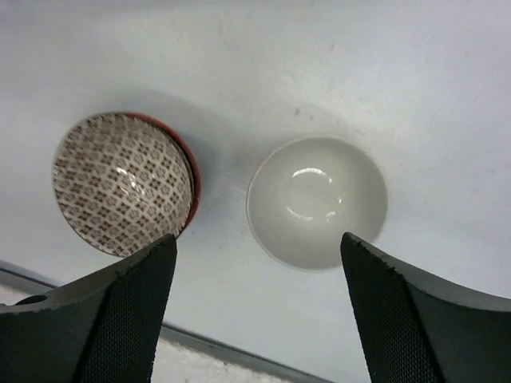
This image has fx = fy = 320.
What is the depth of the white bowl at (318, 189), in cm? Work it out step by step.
True span ≈ 13.3 cm
Edges: (260, 243), (371, 159)
Span in pixels = √((371 − 260)² + (243 − 159)²) = 139 px
Distance from the camera = focal length × true span / span in pixels = 320 × 13.3 / 139 = 30.6 cm
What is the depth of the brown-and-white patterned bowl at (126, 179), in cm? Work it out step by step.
True span ≈ 11.3 cm
Edges: (59, 206), (191, 153)
Span in pixels = √((191 − 59)² + (206 − 153)²) = 142 px
Distance from the camera = focal length × true span / span in pixels = 320 × 11.3 / 142 = 25.5 cm
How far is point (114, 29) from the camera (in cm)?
28.1
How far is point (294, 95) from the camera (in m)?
0.290
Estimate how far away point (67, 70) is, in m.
0.292
